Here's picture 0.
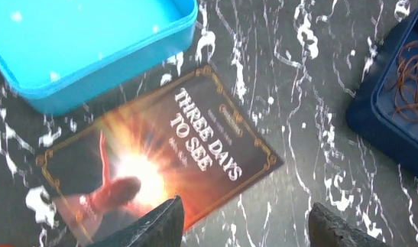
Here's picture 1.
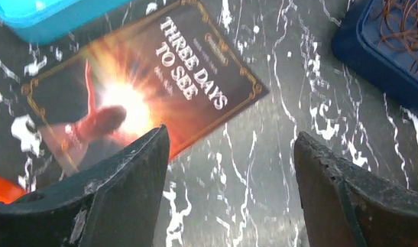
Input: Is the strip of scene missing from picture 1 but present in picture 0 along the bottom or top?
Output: top
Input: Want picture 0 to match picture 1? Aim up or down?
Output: down
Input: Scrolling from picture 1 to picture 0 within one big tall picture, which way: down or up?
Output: up
